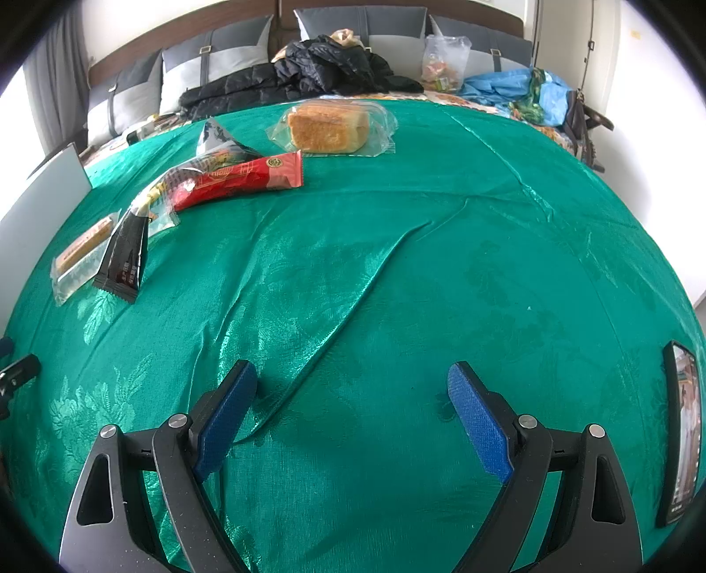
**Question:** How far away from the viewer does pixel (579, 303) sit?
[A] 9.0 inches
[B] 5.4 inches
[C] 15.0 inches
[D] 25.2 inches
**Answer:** B

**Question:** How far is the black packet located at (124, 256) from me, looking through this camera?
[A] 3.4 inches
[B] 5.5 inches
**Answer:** B

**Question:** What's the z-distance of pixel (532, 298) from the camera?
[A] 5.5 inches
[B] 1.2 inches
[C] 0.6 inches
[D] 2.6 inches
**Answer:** A

